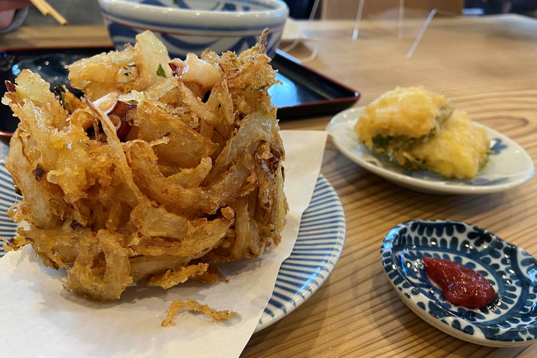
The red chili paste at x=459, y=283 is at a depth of 29 centimeters.
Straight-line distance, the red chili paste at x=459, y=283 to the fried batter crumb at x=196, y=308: 13 centimeters.
